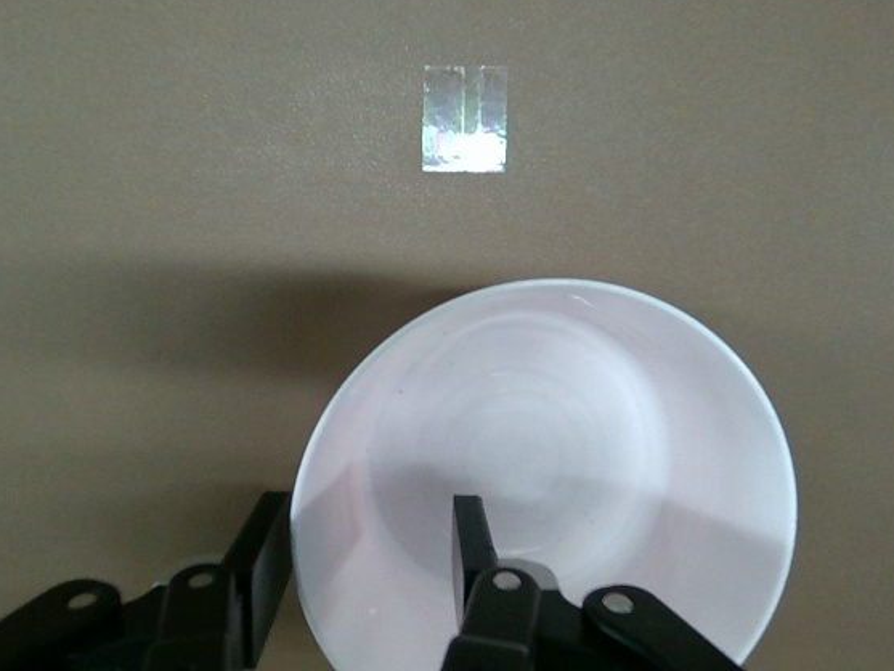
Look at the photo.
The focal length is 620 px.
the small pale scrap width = 2.4 centimetres
